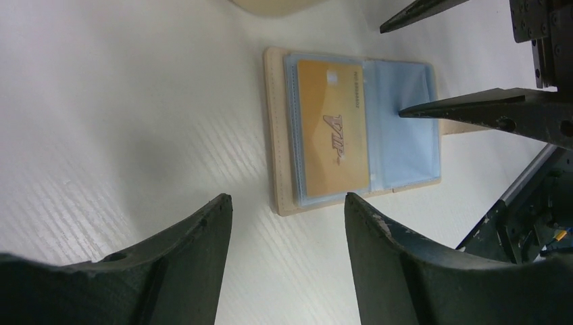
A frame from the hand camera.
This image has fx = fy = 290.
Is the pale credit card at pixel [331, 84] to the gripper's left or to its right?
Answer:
Confirmed: right.
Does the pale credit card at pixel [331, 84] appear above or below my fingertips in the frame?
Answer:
The pale credit card at pixel [331, 84] appears above the fingertips in the frame.
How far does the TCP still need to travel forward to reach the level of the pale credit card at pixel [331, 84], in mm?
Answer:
Looks like 84 mm.
